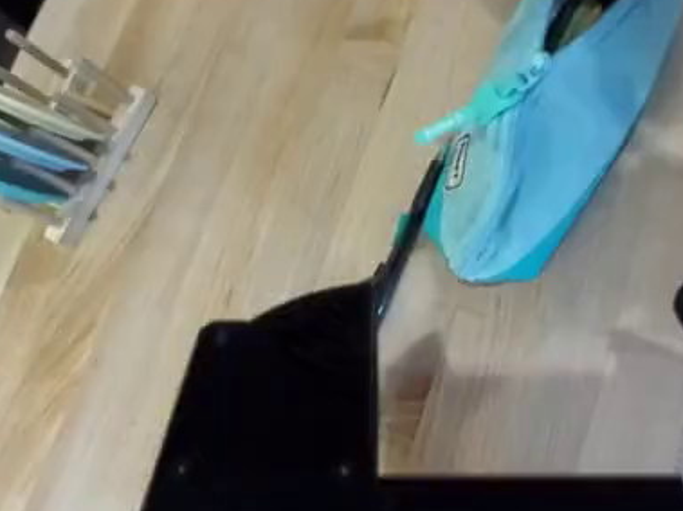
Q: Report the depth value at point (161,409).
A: 43.4 cm.
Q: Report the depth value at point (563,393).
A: 36.7 cm.
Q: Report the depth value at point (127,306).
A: 46.1 cm.
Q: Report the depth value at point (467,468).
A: 37.1 cm.
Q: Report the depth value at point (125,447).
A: 43.4 cm.
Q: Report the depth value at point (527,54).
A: 32.0 cm.
